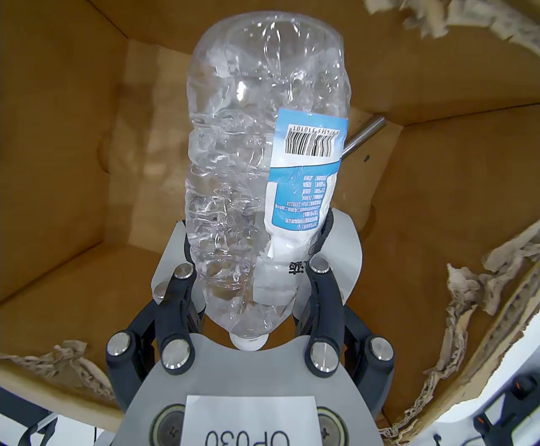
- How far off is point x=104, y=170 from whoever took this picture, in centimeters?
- I'd estimate 20.8 cm.
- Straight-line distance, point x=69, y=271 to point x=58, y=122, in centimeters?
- That's roughly 13.2 cm.
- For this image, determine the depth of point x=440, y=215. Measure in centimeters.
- Point x=440, y=215 sits about 14.7 cm away.
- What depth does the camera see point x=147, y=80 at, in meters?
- The depth is 0.190 m.
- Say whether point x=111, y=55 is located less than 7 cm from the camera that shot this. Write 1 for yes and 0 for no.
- 0
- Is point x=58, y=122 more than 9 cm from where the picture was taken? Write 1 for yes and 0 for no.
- 1
